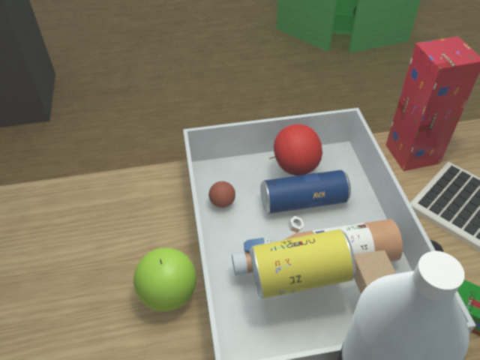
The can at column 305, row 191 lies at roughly 0.72 m from the camera.
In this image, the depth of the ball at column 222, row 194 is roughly 0.73 m.
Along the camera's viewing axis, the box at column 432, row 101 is 0.70 m out.
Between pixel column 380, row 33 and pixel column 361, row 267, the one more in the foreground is pixel column 361, row 267.
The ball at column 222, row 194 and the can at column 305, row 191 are 0.13 m apart.
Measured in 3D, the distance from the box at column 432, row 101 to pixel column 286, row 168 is 0.24 m.
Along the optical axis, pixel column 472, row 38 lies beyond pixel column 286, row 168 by 1.63 m.
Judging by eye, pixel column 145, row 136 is 1.90 m from the camera.
